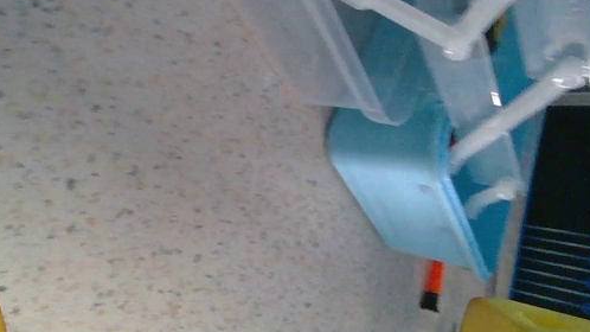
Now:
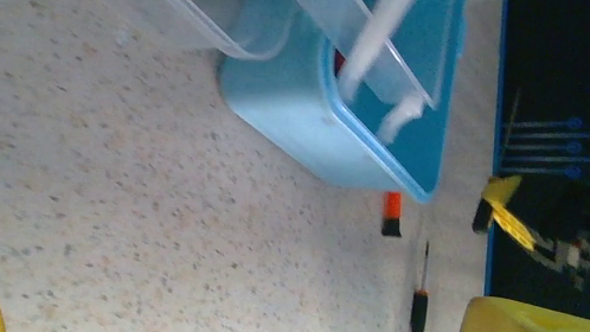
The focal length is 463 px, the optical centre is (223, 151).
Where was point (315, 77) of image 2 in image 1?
[431, 148]
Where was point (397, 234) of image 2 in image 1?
[434, 309]
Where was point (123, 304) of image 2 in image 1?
[224, 317]
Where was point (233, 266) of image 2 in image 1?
[306, 304]
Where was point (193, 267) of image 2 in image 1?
[278, 298]
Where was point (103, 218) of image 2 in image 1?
[226, 236]
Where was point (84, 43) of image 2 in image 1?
[242, 82]
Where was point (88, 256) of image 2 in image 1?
[209, 267]
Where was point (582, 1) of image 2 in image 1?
out of view
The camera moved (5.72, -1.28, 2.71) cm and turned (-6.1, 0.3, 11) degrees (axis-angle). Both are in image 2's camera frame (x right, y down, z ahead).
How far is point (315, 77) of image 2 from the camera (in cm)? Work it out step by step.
Match in image 1: (431, 148)
Lens distortion: small
Without the rotation = (431, 148) rotated by (6.1, -0.3, -11) degrees = (421, 59)
Shift in x = 421 − 315 = 106 px
Pixels from centre = 421 − 223 = 198 px
Depth = (focal length × move right − pixels from centre × move ahead) / shift = (463 × 5.72 − 198 × 2.71) / 106 = (2648.36 − 536.58) / 106 = 2111.78 / 106 = 19.9 cm
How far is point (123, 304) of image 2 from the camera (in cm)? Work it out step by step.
Match in image 1: (224, 317)
Lens distortion: small
Without the rotation = (224, 317) rotated by (6.1, -0.3, -11) degrees = (248, 261)
Shift in x = 248 − 123 = 125 px
Pixels from centre = 248 − 223 = 25 px
Depth = (focal length × move right − pixels from centre × move ahead) / shift = (463 × 5.72 − 25 × 2.71) / 125 = (2648.36 − 67.75) / 125 = 2580.61 / 125 = 20.6 cm
